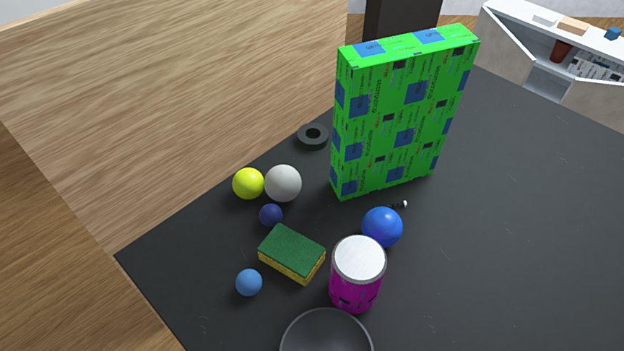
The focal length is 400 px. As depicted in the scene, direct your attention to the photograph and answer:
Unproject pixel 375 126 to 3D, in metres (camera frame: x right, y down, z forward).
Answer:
(0.097, -0.074, 0.602)

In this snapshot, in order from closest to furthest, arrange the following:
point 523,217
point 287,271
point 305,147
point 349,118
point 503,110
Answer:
point 349,118, point 287,271, point 523,217, point 305,147, point 503,110

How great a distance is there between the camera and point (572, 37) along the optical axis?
1512mm

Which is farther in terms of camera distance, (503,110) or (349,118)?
(503,110)

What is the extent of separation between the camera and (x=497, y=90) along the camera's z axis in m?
0.933

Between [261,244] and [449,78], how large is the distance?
38.0cm

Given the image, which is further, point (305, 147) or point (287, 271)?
point (305, 147)

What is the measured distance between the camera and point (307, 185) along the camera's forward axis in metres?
0.746

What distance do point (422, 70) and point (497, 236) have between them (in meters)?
0.325

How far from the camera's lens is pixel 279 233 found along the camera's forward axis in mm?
639

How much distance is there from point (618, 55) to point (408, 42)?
1.353 metres

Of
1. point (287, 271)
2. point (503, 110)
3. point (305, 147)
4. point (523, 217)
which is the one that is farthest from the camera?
point (503, 110)

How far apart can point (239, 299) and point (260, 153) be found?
75.6cm

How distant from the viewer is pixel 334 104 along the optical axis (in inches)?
23.85

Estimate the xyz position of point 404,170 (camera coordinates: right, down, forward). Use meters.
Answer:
(0.168, -0.010, 0.719)

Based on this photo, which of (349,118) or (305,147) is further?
(305,147)

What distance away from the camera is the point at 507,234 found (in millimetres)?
679

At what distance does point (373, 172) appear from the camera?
0.689 metres

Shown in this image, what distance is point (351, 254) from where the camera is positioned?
1.736 feet

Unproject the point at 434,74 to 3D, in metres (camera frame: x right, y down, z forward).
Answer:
(0.174, -0.144, 0.562)

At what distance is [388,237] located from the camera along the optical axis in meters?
0.617

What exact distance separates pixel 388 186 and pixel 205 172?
62.1 centimetres

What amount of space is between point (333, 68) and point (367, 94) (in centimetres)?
83.6
